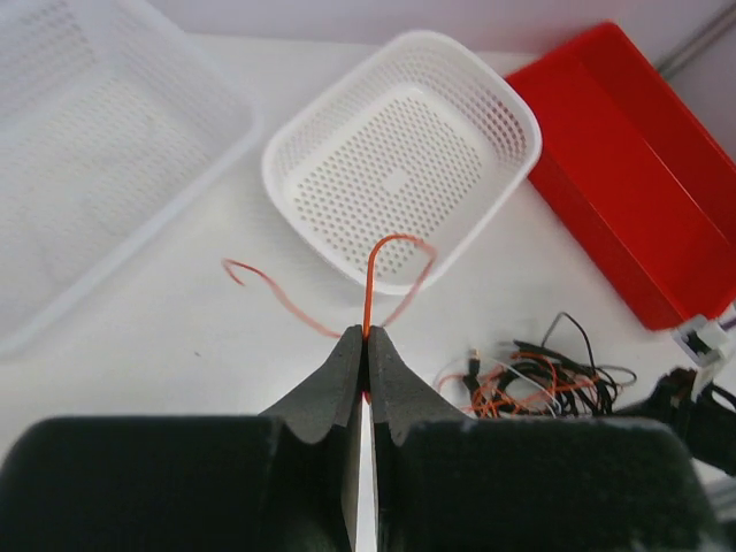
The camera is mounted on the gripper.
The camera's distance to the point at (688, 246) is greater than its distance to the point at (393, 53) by 140 mm.
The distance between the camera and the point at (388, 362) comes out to 107 mm.
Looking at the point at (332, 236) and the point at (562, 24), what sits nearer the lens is the point at (332, 236).
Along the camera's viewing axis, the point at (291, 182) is 567 mm out.
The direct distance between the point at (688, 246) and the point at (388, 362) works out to 806 mm.
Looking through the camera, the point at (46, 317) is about 370 mm away.
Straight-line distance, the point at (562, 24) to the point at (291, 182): 515 mm.
